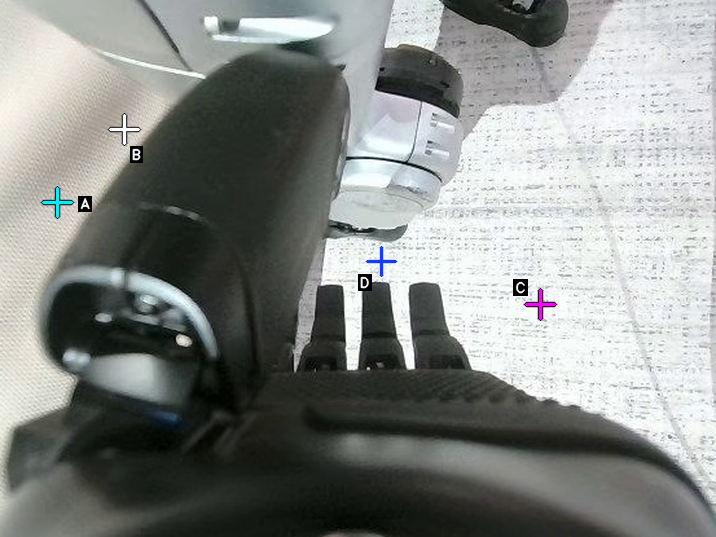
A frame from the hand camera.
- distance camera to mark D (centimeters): 65
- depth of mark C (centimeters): 61
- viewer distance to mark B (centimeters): 38
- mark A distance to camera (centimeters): 34
